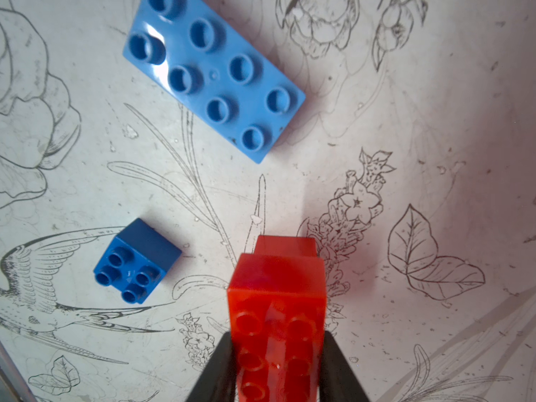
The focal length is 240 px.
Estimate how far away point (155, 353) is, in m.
0.187
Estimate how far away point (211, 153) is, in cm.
12.0
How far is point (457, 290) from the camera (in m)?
0.139
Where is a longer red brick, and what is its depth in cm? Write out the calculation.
Location: (274, 325)
Edges: (230, 329), (324, 333)
Size in the image = √((324 - 230)² + (333 - 329)²) = 94 px
Actual size ≈ 3.1 cm
Depth = focal length × actual size / size in the image = 240 × 3.1 / 94 = 7.9 cm
